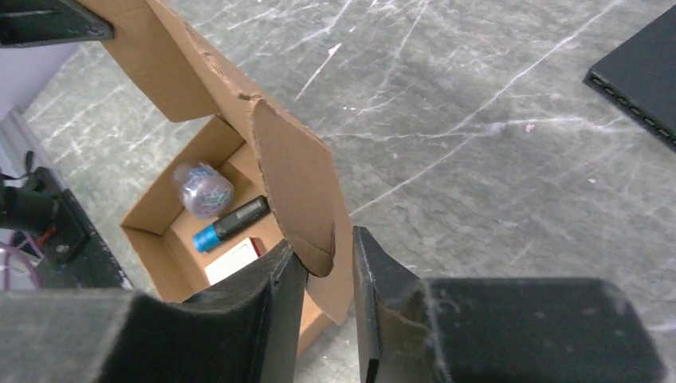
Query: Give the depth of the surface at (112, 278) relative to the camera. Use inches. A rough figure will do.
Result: 19 inches.
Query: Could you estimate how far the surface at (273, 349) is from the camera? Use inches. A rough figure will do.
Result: 3 inches.
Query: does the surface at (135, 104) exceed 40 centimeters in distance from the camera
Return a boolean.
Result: True
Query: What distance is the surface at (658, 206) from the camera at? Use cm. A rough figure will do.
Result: 30 centimeters.
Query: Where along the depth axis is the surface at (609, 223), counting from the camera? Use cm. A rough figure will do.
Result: 31 centimeters.
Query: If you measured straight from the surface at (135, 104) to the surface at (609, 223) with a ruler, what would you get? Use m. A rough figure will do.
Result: 0.66 meters.
